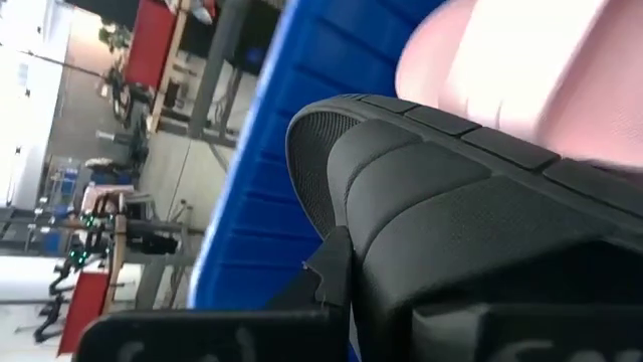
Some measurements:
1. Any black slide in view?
Yes
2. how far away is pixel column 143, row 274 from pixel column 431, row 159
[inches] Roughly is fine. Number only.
133
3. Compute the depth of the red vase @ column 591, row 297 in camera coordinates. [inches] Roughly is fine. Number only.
No red vase in this image
